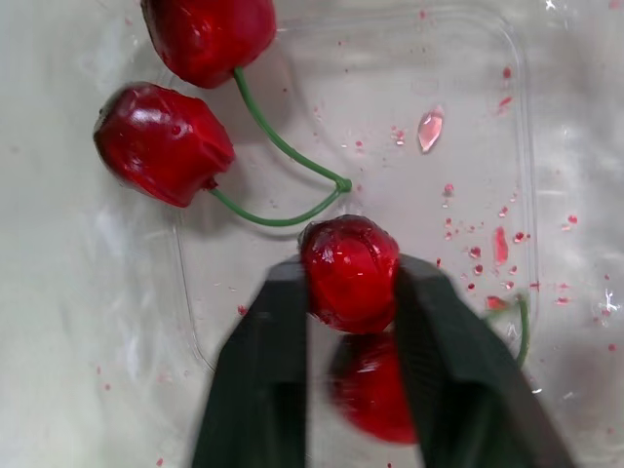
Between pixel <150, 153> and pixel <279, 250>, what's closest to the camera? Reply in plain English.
Pixel <150, 153> is nearer.
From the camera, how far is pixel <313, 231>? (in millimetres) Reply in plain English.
The camera is 100 mm from pixel <313, 231>.
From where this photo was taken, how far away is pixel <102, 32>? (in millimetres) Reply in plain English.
Approximately 115 mm.
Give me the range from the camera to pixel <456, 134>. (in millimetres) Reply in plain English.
Around 112 mm.
